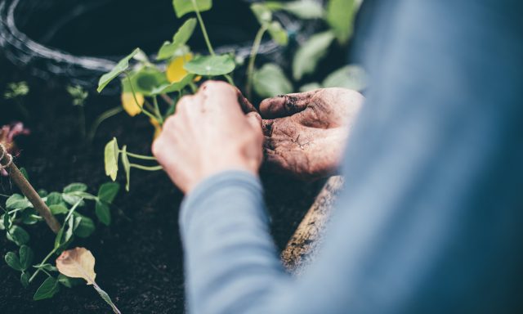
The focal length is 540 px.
Judging by depth only, is the plant stem at pixel x=59, y=246 nearer to the viewer than the green plant at pixel x=78, y=103? Return a boolean. -> true
Work out how far the green leaf at pixel x=211, y=65 is from the camera's viewpoint. In mm, please. Leave out the unit. -> 550
the point at x=211, y=222 or the point at x=275, y=154 nearer to camera -> point at x=211, y=222
Please tell me whether the point at x=142, y=125 or the point at x=429, y=81 is farther from the camera. -> point at x=142, y=125
